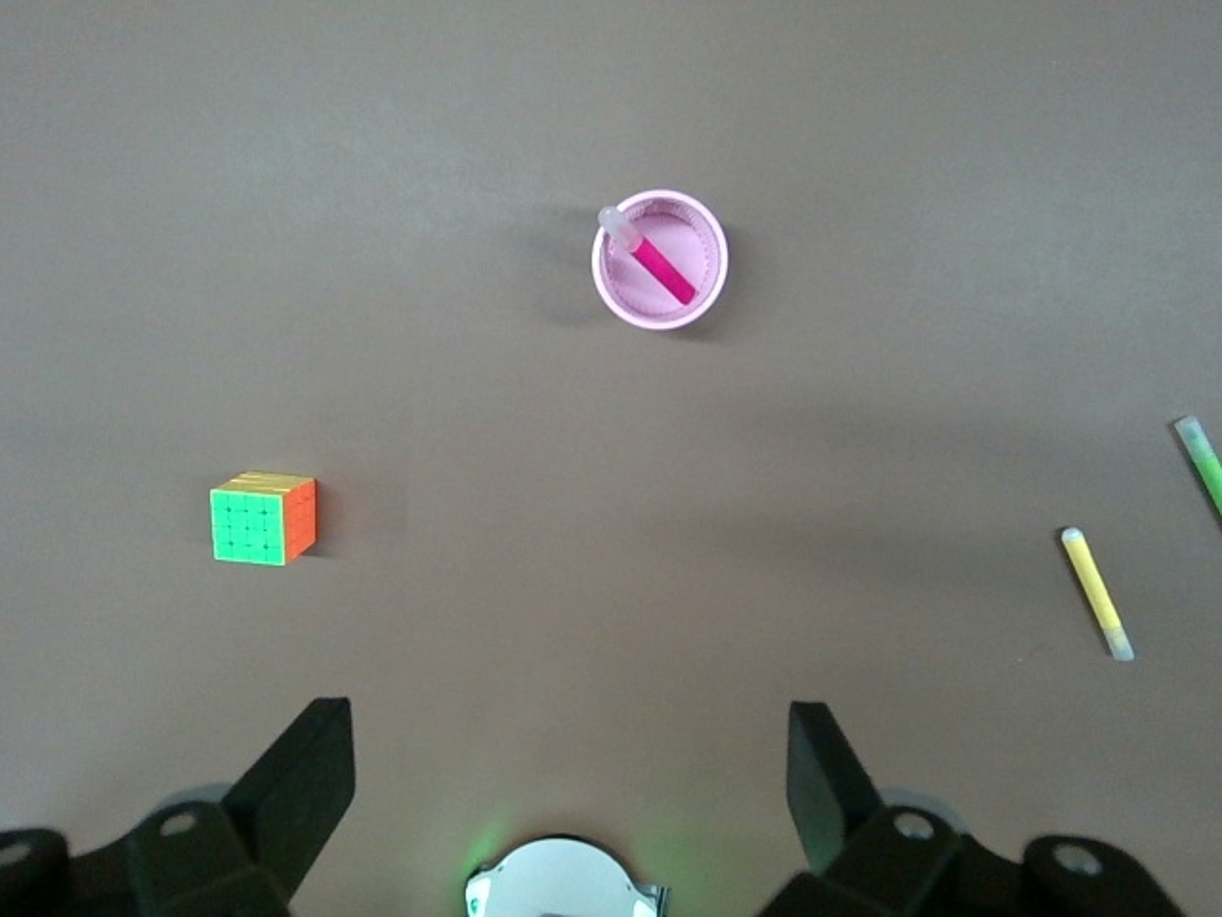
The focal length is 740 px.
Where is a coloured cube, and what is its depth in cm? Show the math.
Pixel: (260, 507)
Edge pixels: (263, 472), (263, 564)
Apparent size = 564 - 472 = 92 px
Real size ≈ 7.7 cm
Depth = focal length · real size / apparent size = 740 · 7.7 / 92 = 61.9 cm
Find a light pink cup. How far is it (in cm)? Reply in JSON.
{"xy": [663, 228], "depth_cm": 56.8}
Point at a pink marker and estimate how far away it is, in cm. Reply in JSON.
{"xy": [617, 224], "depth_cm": 47.1}
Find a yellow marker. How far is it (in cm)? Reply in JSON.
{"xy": [1075, 543], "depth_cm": 61.4}
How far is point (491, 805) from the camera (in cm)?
71.0
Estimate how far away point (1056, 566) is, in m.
0.629
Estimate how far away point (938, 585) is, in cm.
63.7
